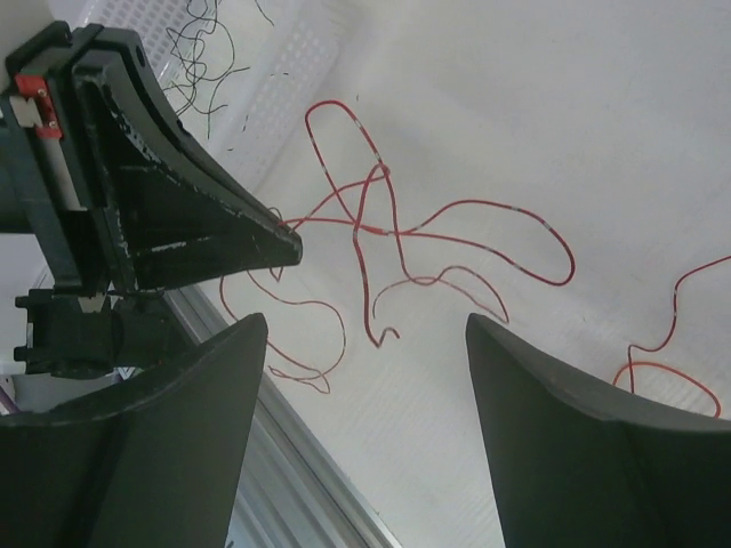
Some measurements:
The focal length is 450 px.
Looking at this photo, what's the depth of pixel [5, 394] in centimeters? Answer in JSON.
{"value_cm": 63.9}

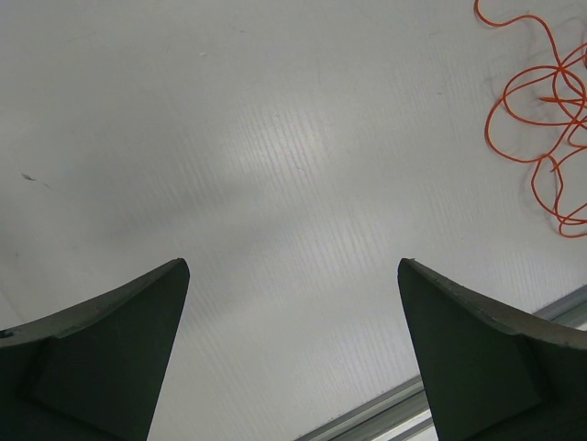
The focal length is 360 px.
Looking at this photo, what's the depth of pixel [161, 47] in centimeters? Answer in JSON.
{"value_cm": 22.6}

